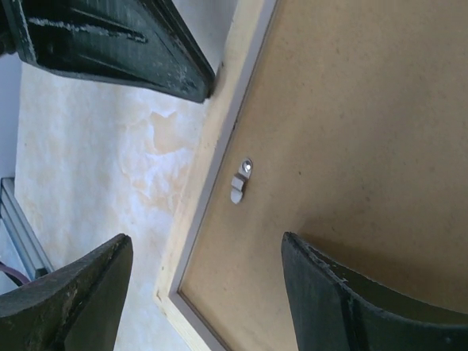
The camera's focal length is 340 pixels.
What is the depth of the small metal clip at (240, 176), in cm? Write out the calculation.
Actual size ≈ 2.4 cm
Edge pixels: (232, 202), (247, 158)
Size in the image = √((247 − 232)² + (202 − 158)²) = 46 px
Distance from the camera = focal length × actual size / size in the image = 340 × 2.4 / 46 = 17.7 cm
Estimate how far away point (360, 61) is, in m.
0.124
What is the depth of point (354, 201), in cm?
13.1
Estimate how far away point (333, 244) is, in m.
0.138
